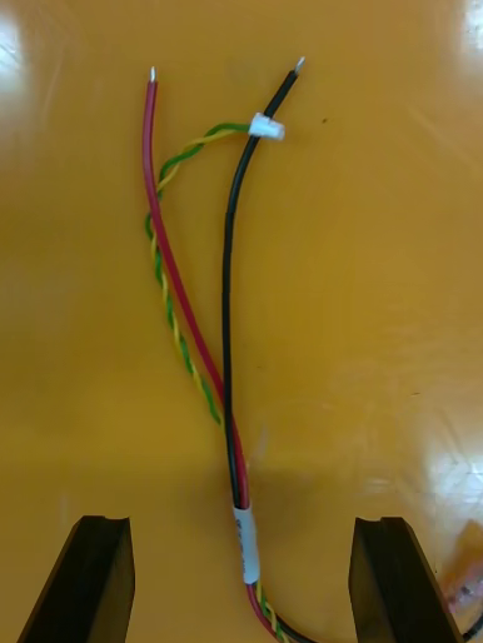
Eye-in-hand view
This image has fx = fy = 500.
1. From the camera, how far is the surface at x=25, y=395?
The camera is 12.1 centimeters from the surface at x=25, y=395.
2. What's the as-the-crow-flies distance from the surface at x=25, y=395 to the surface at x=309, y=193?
Roughly 8.3 centimeters in a straight line.
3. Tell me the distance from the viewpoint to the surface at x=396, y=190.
I'd estimate 10.2 centimeters.
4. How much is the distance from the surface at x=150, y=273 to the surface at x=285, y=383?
It comes to 4.1 centimeters.
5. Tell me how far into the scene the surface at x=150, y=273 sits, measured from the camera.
Close to 11.0 centimeters.
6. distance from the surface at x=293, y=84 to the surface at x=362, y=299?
~4.8 centimeters
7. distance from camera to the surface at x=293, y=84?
9.5 centimeters.
